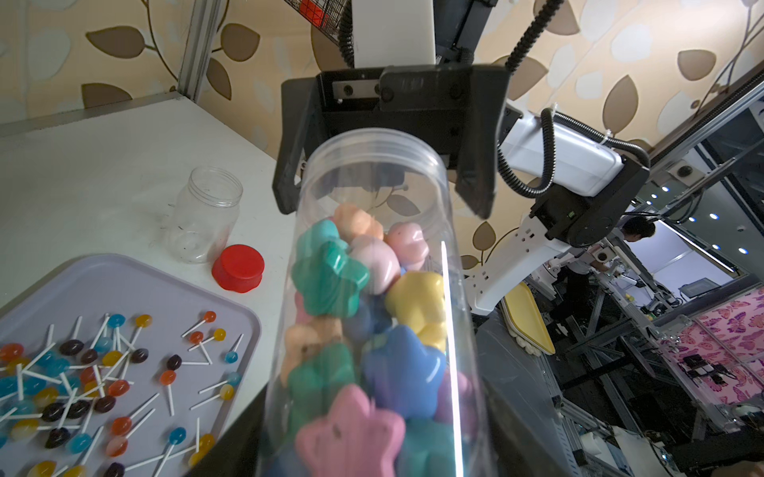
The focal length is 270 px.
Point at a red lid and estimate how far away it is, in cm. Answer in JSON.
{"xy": [240, 264], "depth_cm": 41.4}
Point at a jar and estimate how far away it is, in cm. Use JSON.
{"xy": [205, 214], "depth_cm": 34.8}
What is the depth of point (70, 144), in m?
0.404
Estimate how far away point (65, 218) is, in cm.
34.0
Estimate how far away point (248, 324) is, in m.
0.391
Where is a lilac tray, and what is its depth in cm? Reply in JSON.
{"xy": [107, 284], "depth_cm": 32.1}
